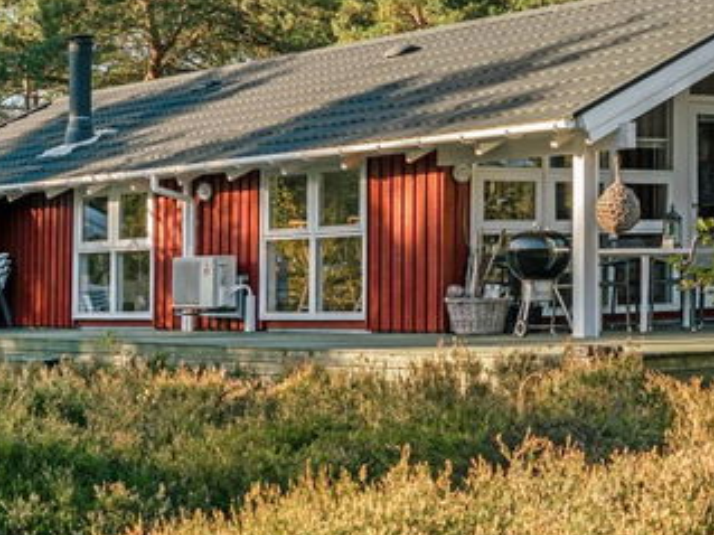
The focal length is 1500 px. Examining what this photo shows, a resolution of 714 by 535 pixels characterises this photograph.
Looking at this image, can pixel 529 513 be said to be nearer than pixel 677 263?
Yes

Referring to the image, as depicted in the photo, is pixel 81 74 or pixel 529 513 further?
pixel 81 74

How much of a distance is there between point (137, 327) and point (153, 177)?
1.99 m

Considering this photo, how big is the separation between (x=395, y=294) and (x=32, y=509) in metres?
7.14

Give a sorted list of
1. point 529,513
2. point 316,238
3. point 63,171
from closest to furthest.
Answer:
point 529,513, point 316,238, point 63,171

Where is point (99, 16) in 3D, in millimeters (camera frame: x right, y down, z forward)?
(-5874, -5731, 34473)

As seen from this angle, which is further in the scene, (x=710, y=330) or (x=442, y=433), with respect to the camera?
(x=710, y=330)

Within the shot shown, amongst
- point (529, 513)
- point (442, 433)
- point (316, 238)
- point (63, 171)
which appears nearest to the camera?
point (529, 513)

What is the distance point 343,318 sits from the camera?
14923 mm

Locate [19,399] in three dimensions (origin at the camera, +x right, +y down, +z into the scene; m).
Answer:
(-2.31, 0.90, 10.42)

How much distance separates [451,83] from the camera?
1510 cm

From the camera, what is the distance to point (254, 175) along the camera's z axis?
16.0m

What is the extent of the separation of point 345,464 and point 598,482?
267 cm

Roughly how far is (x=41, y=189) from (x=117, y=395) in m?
8.86

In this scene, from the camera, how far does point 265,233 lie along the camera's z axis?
1580 centimetres

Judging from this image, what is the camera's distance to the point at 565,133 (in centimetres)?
1199

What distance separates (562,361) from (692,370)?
39.1 inches

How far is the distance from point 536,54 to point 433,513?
388 inches

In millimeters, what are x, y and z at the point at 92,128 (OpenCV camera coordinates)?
(-3737, -1969, 21427)

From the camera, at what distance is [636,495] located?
548 centimetres

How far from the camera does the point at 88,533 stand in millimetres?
7205

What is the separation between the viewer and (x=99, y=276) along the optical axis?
1863 centimetres

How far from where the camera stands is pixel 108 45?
3699 cm
